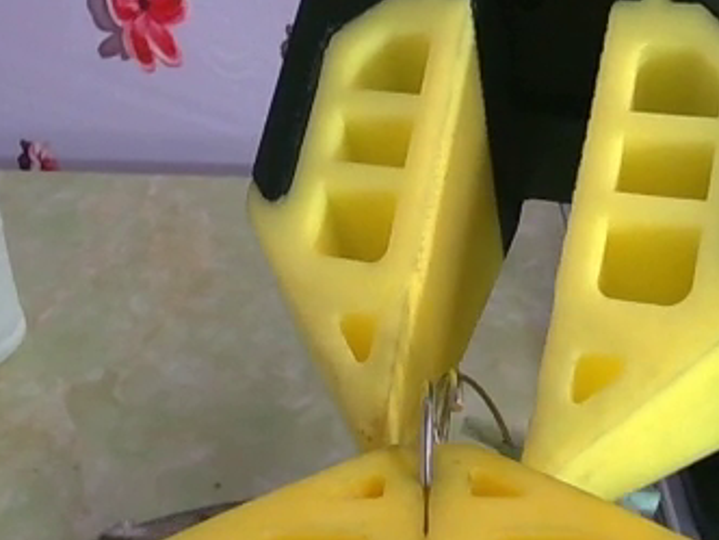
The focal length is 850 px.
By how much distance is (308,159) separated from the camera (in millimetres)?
115

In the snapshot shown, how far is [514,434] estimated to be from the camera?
1.462 feet

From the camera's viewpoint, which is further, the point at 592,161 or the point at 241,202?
the point at 241,202

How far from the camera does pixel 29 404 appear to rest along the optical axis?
0.47 metres

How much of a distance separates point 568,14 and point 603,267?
56 mm

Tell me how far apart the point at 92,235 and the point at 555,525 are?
0.60 meters

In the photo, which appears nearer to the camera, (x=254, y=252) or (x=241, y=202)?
(x=254, y=252)

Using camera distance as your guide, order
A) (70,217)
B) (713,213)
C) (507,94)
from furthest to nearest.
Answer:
(70,217) → (507,94) → (713,213)

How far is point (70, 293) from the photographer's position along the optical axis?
0.57 m

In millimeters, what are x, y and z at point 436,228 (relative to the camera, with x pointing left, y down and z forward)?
(-10, -5, 111)

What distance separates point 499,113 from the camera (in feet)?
0.46

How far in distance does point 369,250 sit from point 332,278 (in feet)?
0.04

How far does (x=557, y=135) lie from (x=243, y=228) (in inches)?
19.61

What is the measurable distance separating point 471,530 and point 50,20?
0.74m

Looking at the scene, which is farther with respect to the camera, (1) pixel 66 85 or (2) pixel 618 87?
(1) pixel 66 85

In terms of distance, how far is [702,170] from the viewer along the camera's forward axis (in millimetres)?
101

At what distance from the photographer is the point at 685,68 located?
0.10 metres

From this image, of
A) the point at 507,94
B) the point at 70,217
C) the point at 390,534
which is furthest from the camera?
the point at 70,217

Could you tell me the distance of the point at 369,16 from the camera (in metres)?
0.12

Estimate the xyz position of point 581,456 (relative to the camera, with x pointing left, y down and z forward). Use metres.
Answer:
(-0.024, 0.020, 0.092)

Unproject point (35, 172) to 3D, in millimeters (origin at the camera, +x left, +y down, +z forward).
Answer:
(273, -84, 733)

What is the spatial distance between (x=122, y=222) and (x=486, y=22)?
1.845 ft

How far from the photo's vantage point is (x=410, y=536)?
7.3 cm
